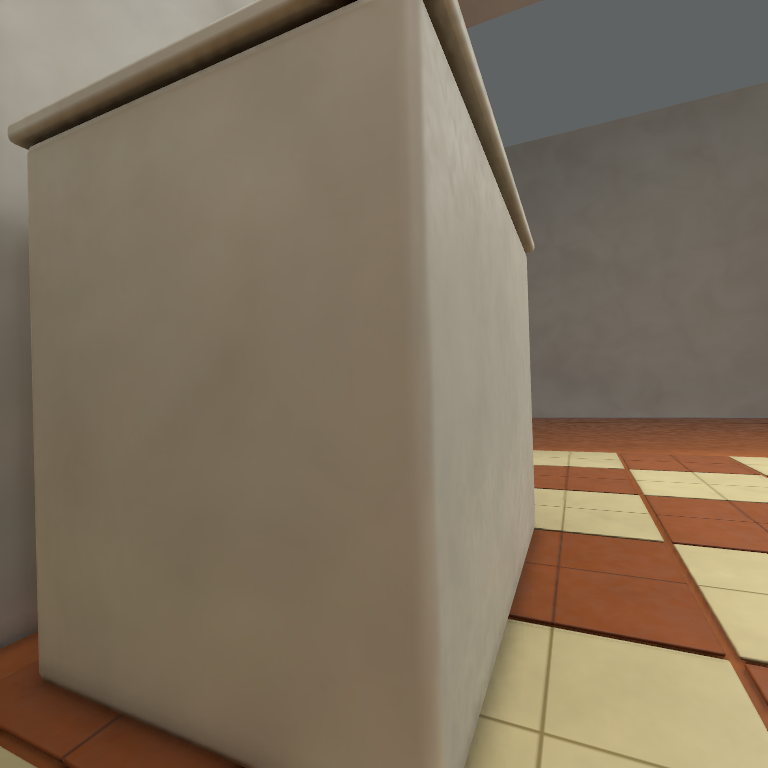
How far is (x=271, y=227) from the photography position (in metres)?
0.448

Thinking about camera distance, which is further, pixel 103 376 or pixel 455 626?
pixel 103 376

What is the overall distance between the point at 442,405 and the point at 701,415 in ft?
17.584

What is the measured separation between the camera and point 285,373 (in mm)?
442

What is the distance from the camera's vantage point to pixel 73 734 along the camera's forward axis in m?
0.526

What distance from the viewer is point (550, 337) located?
521.4 cm

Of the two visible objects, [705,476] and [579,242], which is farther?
[579,242]

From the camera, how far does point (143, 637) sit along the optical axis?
20.96 inches

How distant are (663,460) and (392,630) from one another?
2.279 meters

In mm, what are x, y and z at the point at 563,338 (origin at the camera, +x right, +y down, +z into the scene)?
(2153, -546, 5154)

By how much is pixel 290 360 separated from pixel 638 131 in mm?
5987

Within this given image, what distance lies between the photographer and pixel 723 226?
4.513m

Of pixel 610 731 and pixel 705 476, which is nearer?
pixel 610 731

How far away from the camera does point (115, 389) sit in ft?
1.809

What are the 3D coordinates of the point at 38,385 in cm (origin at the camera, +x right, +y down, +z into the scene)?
(-49.9, 0.2, 62.1)

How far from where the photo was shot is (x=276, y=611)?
44.8 centimetres

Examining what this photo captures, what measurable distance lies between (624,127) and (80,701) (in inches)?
247.51

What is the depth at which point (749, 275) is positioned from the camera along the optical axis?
4.426 metres

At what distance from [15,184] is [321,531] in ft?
2.783

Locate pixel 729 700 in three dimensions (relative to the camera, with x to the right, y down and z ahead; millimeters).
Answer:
(442, 405, 549)

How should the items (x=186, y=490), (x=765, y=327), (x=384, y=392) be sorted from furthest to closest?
(x=765, y=327), (x=186, y=490), (x=384, y=392)

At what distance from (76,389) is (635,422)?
4676 mm

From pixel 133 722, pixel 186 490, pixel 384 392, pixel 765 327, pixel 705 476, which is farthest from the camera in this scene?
pixel 765 327
